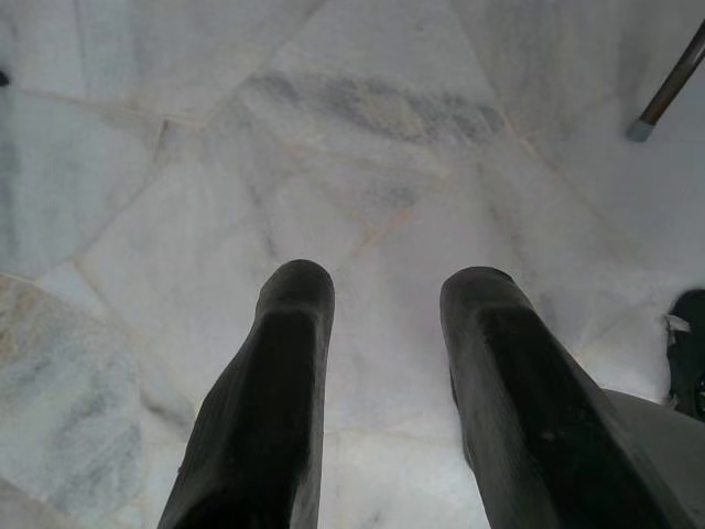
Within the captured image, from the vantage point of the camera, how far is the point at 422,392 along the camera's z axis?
0.597m

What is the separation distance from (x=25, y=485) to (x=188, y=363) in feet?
1.086

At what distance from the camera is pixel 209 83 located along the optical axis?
645mm

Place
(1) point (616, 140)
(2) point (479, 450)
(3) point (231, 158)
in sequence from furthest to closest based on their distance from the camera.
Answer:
(3) point (231, 158) → (1) point (616, 140) → (2) point (479, 450)

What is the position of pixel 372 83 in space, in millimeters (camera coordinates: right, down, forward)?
(25, -244, 610)

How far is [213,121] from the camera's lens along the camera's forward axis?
64.4 centimetres

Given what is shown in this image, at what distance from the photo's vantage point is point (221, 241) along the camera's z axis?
643mm

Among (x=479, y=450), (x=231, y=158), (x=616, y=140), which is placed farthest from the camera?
(x=231, y=158)

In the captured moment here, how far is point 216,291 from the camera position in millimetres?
644

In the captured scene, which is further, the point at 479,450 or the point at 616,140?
the point at 616,140

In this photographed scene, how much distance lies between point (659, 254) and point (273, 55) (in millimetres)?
574

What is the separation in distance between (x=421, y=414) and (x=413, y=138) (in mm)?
371

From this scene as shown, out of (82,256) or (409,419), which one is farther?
(82,256)

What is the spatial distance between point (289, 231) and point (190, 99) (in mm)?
245

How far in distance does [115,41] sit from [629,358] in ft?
2.776

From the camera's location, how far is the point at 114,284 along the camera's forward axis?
668 millimetres

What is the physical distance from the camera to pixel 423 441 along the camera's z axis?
1.958 ft

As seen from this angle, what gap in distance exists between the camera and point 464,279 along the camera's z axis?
9.5 centimetres

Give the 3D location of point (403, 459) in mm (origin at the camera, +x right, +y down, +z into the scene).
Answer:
(67, 265, 601)

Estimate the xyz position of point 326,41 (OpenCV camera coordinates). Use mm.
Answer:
(-38, -306, 619)

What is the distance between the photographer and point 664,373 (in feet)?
1.810

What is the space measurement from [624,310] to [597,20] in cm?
37.0

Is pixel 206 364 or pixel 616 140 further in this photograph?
pixel 206 364
